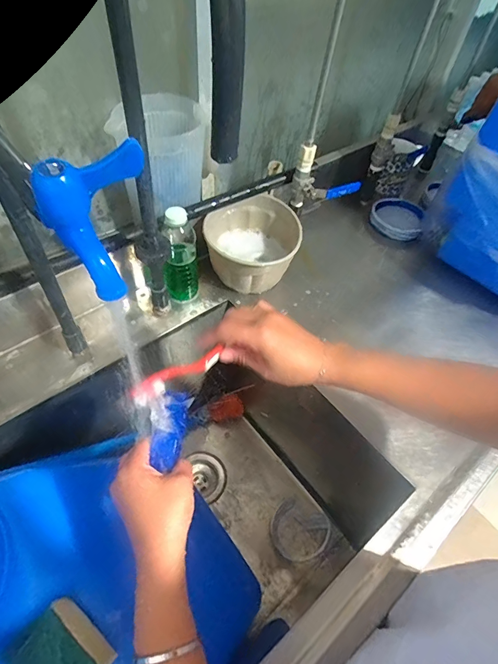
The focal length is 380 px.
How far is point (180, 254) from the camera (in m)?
0.614
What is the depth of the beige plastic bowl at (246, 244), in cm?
69.9
